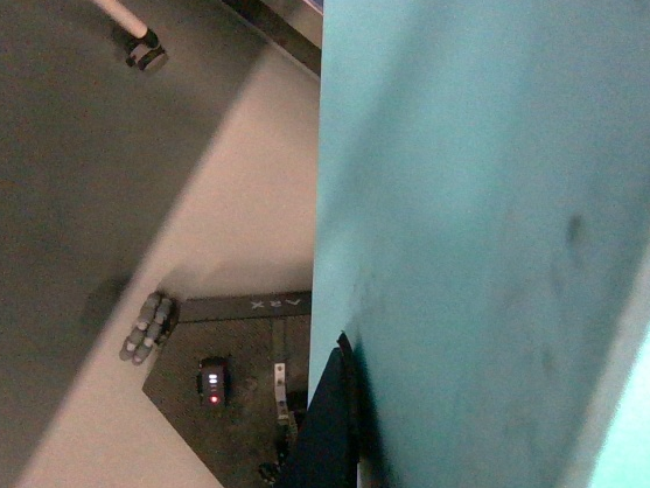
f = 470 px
the spot at pixel (473, 299) distance from viewpoint = 6.1 centimeters.
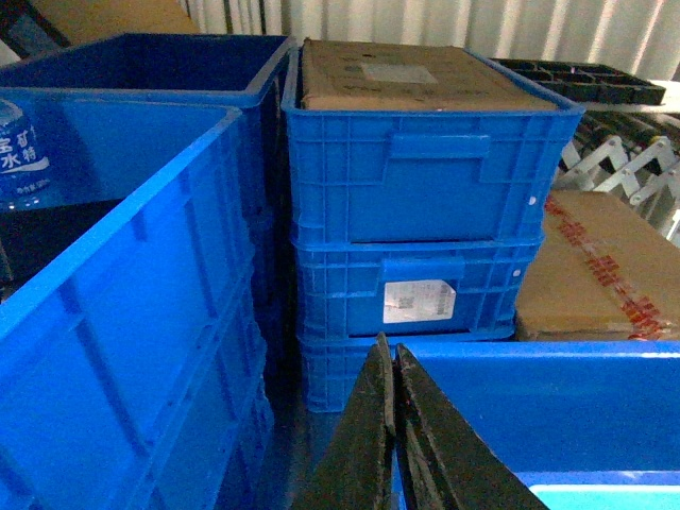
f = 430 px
the spot at pixel (53, 419) distance from viewpoint = 19.7 centimeters.
